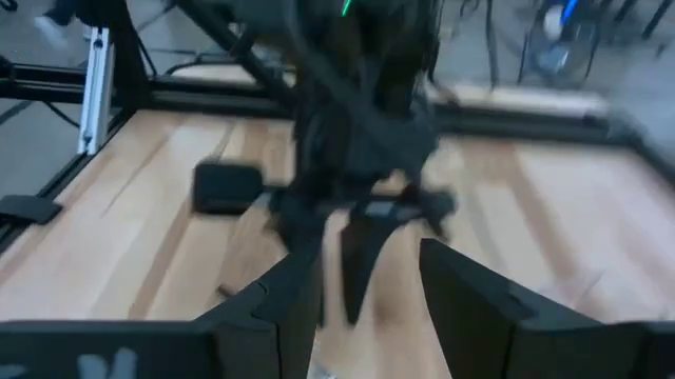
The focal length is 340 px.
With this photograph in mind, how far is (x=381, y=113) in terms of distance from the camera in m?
0.195

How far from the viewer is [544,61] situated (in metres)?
2.731

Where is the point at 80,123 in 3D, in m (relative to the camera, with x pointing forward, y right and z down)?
(0.404, -0.307, -0.080)

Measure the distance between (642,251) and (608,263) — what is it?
5.1 centimetres

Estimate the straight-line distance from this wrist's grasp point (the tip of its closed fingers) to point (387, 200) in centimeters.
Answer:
12.2

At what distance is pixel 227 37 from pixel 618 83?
3.509 m

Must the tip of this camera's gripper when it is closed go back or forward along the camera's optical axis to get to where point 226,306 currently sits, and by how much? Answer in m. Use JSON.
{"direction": "back", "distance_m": 0.045}

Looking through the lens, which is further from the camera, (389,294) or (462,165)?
(462,165)

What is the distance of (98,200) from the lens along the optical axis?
0.338 meters

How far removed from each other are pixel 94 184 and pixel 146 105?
0.161 metres

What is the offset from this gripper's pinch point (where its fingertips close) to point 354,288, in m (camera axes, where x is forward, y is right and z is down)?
(0.118, 0.000, 0.047)

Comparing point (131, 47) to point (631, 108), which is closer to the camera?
point (131, 47)

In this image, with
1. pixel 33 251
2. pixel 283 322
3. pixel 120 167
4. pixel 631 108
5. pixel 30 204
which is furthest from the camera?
pixel 631 108

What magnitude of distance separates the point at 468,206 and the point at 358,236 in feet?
0.657

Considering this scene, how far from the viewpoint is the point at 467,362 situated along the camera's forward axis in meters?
0.075

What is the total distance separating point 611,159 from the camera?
0.473m

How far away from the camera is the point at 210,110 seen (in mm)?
473

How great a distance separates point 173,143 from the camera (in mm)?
418

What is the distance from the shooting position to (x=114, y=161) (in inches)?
15.15

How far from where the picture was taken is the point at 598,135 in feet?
1.617

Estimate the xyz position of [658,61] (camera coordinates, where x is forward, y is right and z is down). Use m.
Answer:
(3.237, 3.049, -1.233)

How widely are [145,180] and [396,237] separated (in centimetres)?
27.2

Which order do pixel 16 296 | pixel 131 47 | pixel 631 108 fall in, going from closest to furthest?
pixel 16 296 < pixel 131 47 < pixel 631 108

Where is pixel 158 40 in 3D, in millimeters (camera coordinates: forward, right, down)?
(2529, -1338, -1121)

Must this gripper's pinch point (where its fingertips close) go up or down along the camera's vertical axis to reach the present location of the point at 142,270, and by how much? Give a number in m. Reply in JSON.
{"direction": "down", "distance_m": 0.048}

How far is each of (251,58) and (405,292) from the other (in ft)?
1.076
